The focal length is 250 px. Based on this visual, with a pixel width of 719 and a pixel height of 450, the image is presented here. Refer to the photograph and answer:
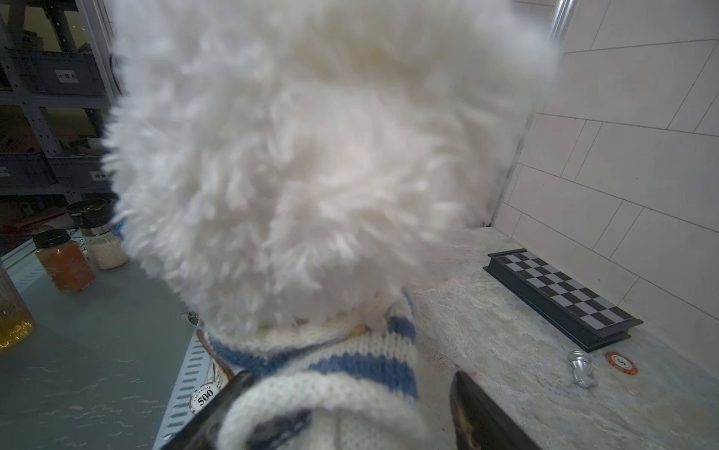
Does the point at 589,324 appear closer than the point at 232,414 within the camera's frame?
No

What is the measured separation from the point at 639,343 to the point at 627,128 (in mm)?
413

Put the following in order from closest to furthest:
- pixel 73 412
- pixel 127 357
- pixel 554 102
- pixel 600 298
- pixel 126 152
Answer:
pixel 126 152
pixel 73 412
pixel 127 357
pixel 600 298
pixel 554 102

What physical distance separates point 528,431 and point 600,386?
0.560 ft

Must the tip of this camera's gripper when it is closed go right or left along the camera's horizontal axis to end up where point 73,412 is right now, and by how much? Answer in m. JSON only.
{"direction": "left", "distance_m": 0.346}

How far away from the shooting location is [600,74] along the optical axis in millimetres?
583

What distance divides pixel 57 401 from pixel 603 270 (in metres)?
1.022

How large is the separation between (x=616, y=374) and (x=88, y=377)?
0.817 metres

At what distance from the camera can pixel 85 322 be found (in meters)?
0.436

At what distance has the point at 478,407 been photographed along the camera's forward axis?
0.072m

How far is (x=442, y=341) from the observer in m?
0.449

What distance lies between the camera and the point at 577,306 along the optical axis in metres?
0.491

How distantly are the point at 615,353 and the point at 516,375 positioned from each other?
20.9 centimetres

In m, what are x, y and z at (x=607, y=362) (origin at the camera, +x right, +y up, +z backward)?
(0.451, -0.192, -0.434)

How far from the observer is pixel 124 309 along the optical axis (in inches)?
18.29

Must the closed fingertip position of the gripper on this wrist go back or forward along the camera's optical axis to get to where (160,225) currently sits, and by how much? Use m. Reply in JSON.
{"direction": "back", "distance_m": 0.031}

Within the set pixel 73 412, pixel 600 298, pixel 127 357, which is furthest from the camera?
pixel 600 298

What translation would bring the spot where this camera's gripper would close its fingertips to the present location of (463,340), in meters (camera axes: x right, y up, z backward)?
(0.212, -0.114, -0.360)

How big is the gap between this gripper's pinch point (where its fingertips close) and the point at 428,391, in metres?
0.342

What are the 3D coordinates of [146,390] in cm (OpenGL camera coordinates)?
(-27.5, -18.9, -34.7)

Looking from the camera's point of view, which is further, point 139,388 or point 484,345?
point 484,345

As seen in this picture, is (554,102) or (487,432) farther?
(554,102)

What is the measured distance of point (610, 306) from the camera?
0.497m

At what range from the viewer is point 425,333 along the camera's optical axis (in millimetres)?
462

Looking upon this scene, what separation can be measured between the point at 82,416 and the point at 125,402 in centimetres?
4.4

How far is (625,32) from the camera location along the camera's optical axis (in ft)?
1.775

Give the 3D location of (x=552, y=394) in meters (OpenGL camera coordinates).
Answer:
(0.315, -0.215, -0.382)
